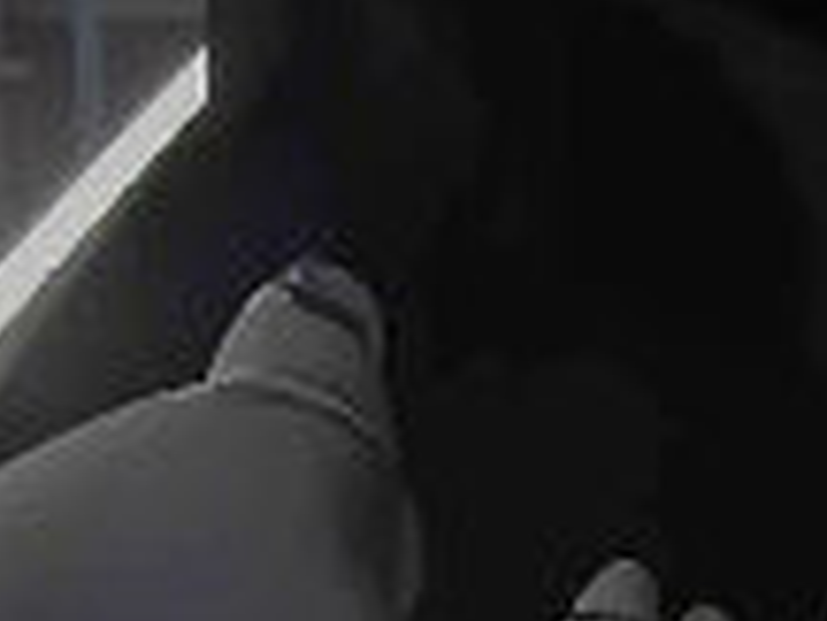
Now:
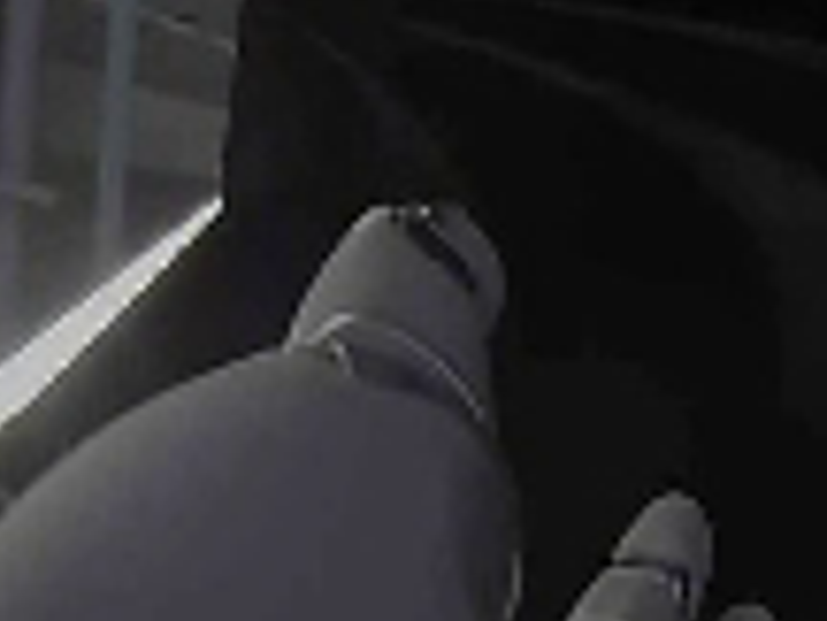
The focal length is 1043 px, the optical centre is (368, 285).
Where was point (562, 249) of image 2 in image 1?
[574, 144]
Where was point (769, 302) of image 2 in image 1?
[797, 201]
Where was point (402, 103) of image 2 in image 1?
out of view
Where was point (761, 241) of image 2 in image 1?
[786, 131]
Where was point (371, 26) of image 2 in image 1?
out of view
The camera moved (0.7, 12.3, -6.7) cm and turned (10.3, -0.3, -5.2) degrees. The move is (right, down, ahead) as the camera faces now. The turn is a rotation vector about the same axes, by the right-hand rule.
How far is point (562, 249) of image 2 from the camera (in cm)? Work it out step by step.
Same point in image 1: (574, 144)
Lens distortion: too large to triangulate
Estimated depth ~ 109.9 cm
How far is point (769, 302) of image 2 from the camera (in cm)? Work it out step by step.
Same point in image 1: (797, 201)
Lens distortion: too large to triangulate
Estimated depth ~ 96.1 cm
